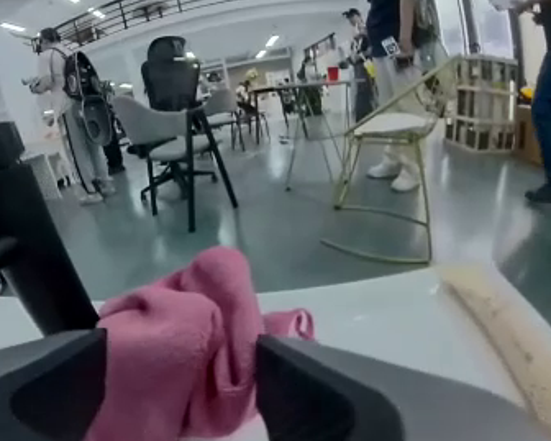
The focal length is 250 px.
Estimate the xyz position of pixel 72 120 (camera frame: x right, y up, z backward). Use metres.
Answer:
(-1.661, 0.893, -1.532)

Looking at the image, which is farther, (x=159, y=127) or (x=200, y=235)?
(x=200, y=235)

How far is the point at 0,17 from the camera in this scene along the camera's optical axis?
2533mm

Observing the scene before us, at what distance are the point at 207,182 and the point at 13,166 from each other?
6.517 feet

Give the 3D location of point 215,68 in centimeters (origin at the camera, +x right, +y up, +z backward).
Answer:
(-104.9, 318.9, -458.2)

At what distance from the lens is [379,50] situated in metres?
1.418

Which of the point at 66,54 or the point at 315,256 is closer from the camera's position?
the point at 315,256

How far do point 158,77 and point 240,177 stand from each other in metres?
1.010

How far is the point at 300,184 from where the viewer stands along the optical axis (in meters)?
1.793

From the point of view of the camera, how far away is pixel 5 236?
72 millimetres

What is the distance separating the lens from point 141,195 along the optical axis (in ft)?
5.770

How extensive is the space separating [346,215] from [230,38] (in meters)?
5.113

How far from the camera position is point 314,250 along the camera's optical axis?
111.3cm

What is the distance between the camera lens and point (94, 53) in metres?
3.770

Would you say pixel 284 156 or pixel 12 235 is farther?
pixel 284 156

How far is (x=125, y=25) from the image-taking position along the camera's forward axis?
400.9 centimetres

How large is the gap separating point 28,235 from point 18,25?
29.183 feet

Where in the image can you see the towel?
[187, 346]
